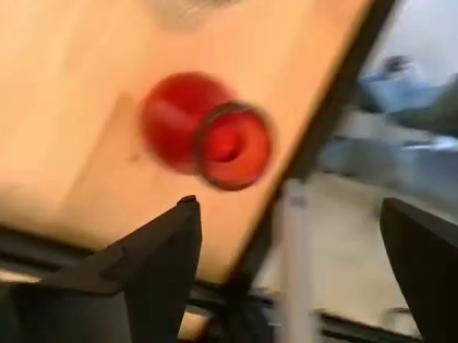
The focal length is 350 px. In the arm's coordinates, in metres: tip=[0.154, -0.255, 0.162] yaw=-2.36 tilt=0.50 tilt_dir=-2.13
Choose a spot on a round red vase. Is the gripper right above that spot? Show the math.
Round red vase: pixel (206, 131)
Going straight down, the gripper lands at: (207, 157)
Gap right in the image ~ 0.001 m
Gap up in the image ~ 0.013 m
Image right, in the arm's axes = (cos(yaw), sin(yaw)) = (cos(-2.36), sin(-2.36)) = (-0.710, -0.704)
Image up, in the arm's axes = (-sin(yaw), cos(yaw)) = (0.704, -0.710)
Move = gap right * image right + gap up * image up = 0.001 * (-0.710, -0.704) + 0.013 * (0.704, -0.710) = (0.008, -0.010) m
Goal = tip + move = (0.154, -0.255) + (0.008, -0.010) = (0.162, -0.265) m
Length of the move = sqrt(0.008**2 + (-0.010)**2) = 0.013 m
Lined up (within 0.02 m)? 0.013 < 0.02, so yes
